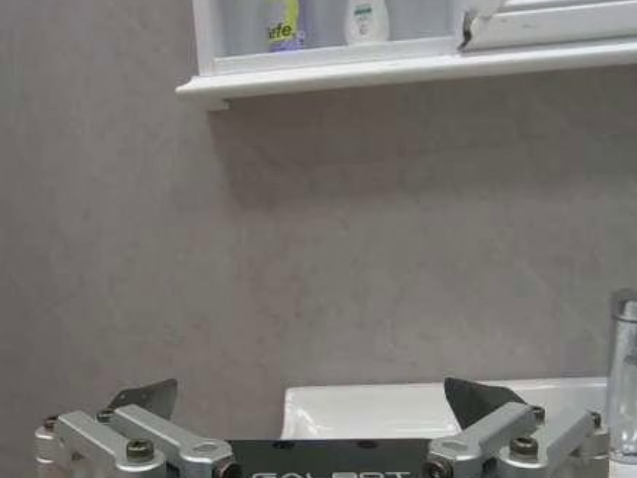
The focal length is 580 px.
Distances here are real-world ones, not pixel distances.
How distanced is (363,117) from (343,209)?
114 mm

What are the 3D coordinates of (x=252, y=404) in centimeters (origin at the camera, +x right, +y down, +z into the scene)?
(-8.8, 22.1, 75.0)

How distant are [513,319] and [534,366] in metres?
0.07

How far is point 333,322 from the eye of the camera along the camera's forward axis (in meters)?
0.73

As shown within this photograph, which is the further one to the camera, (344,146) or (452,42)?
(344,146)

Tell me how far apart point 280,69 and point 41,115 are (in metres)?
0.34

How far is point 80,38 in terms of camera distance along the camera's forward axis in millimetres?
704

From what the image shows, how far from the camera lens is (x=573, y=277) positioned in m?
0.71

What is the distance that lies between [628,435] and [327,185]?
44.4cm

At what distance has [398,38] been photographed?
2.287ft

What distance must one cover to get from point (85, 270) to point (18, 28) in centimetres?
32.0

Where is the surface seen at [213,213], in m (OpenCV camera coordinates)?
(-0.134, -0.032, 0.722)

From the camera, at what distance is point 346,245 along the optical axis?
71.8 cm

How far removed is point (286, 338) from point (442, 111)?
1.120ft

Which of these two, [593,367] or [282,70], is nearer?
[282,70]

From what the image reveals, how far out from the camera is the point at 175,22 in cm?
69.6

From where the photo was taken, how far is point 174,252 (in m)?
0.73

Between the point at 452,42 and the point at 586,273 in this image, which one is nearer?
the point at 452,42

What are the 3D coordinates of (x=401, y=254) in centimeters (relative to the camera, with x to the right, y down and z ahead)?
(10.2, 1.9, 71.6)

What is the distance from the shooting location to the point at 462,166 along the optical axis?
27.56 inches

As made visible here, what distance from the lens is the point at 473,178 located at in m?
0.70
